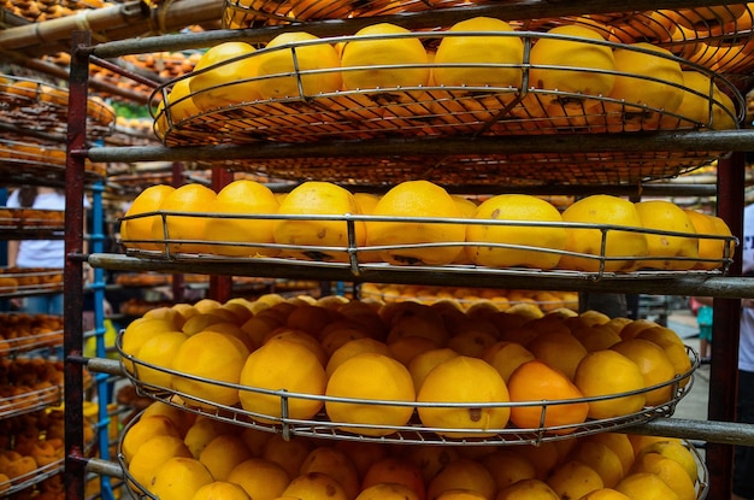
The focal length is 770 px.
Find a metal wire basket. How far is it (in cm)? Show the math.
Position in the image: (367, 254)
Edges: (127, 240), (729, 254)
Size in pixels = √((729 − 127)² + (254 − 240)²) = 602 px
Real size ≈ 56.3 cm
Distance from the camera = focal length × real size ÷ size in pixels = 770 × 56.3 ÷ 602 = 72.0 cm
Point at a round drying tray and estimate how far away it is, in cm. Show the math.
Position in the image: (445, 118)
Edges: (155, 118), (734, 123)
Size in pixels = √((734 − 155)² + (123 − 118)²) = 579 px
Real size ≈ 59.5 cm
Distance from the camera = focal length × real size ÷ size in pixels = 770 × 59.5 ÷ 579 = 79.1 cm
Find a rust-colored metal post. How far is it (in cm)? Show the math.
Position in the image: (217, 280)
Edges: (221, 168), (221, 301)
Size in pixels = 301 − 168 = 133 px
Real size ≈ 21.0 cm
Distance from the camera = focal length × real size ÷ size in pixels = 770 × 21.0 ÷ 133 = 121.6 cm
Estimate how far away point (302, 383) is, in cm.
74.1
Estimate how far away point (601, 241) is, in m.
0.690
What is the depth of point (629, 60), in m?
0.735
